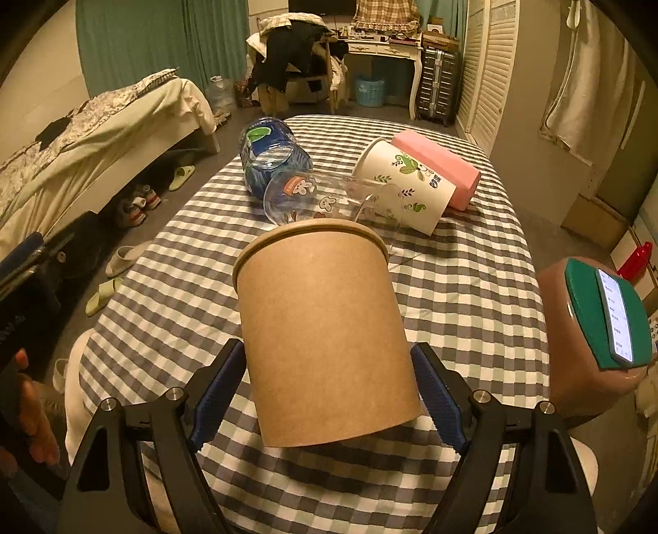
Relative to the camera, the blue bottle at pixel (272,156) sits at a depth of 0.204 metres.
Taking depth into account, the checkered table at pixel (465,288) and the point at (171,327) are 0.228 metres apart.
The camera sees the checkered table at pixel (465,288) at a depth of 0.178 metres.
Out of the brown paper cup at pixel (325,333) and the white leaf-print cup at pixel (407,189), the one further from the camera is the white leaf-print cup.
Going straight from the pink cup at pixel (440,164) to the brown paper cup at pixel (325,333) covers 0.206 metres.
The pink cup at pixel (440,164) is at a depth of 0.208 metres.
